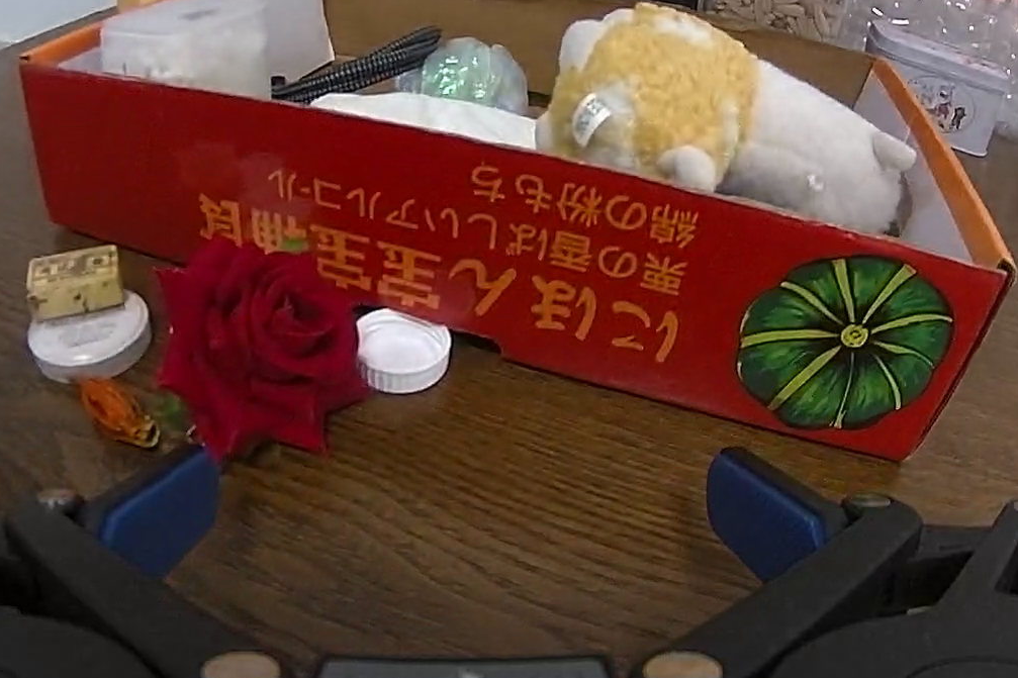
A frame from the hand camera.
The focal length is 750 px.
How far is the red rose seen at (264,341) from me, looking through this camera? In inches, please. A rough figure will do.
7 in.

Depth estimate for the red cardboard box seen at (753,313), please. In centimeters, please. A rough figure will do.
19 cm.

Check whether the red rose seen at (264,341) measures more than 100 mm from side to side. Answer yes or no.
No.

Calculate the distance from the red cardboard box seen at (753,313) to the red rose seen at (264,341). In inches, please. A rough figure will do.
5 in.

